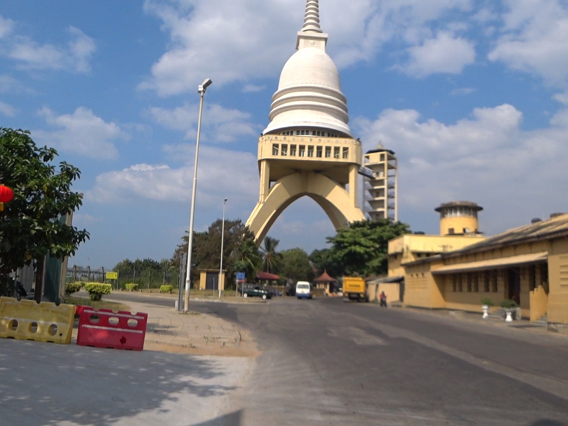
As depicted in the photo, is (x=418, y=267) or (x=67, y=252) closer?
(x=67, y=252)

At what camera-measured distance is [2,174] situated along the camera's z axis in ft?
45.6

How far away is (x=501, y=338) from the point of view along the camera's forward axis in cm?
1586

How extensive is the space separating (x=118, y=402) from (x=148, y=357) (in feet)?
12.5

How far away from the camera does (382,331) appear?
17423 mm

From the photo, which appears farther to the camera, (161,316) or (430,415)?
(161,316)

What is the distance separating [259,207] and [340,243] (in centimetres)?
1346

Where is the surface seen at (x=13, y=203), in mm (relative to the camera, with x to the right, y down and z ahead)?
(-6420, -230, 13884)

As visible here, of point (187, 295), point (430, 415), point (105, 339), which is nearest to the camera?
point (430, 415)

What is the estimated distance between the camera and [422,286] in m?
39.1

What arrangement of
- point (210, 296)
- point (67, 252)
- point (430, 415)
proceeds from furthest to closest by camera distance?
point (210, 296), point (67, 252), point (430, 415)

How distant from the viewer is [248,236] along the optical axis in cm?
6352

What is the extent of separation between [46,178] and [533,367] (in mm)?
11768

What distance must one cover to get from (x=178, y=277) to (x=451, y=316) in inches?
1249

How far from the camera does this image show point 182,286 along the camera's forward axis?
24.0m

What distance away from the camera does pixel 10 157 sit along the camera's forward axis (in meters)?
13.9

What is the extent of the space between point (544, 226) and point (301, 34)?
179 feet

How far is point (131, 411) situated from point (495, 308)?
2552cm

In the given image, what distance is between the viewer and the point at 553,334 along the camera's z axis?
60.2 ft

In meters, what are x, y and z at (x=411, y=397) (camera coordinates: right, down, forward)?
(1.66, 2.41, 7.28)

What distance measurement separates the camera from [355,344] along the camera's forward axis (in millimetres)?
13475

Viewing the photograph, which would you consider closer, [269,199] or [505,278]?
[505,278]

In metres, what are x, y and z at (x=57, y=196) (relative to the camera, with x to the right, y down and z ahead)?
(-5.72, -0.42, 14.72)
